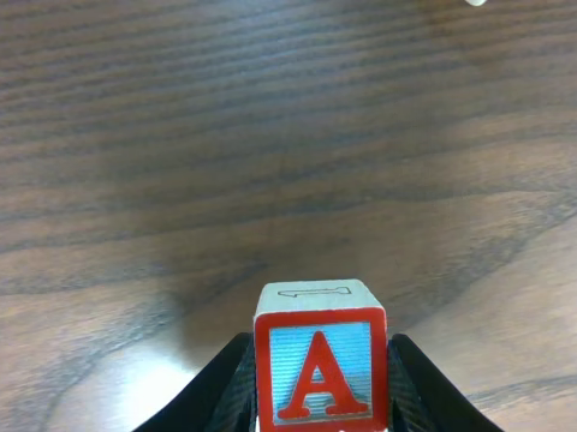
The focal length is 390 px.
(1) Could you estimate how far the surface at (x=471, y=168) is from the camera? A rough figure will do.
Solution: 0.11 m
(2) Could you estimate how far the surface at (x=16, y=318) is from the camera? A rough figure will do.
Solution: 0.12 m
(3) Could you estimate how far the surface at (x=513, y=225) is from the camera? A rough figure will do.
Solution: 0.12 m
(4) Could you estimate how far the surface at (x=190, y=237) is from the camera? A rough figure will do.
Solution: 0.12 m
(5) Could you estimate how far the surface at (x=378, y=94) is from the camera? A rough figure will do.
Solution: 0.11 m
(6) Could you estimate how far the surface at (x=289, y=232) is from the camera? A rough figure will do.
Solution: 0.12 m
